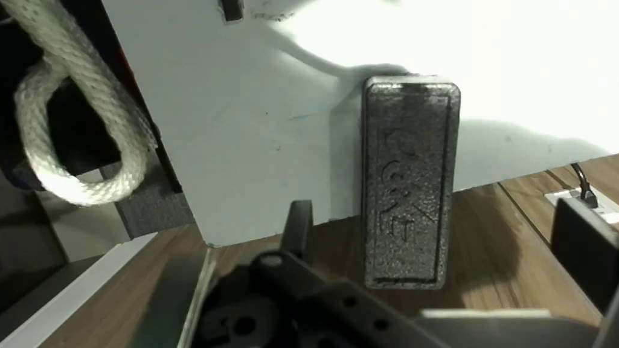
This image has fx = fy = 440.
**From the camera's viewpoint, should the black block @ x=413, y=181 be moved left or right to close the sideways gap to the white outlet?**
right

**After turning the image 90 degrees counterclockwise, is the black block @ x=413, y=181 below or above the white outlet?**
below

**For a time-of-flight sensor at the lens, would the white outlet or the black block @ x=413, y=181 return its echo earlier? Answer the white outlet or the black block @ x=413, y=181.**
the black block

**If a portrait-mode effect kept the foreground crisp and blurred the background, which of the white outlet or the black block @ x=413, y=181 would end up blurrier?**
the white outlet

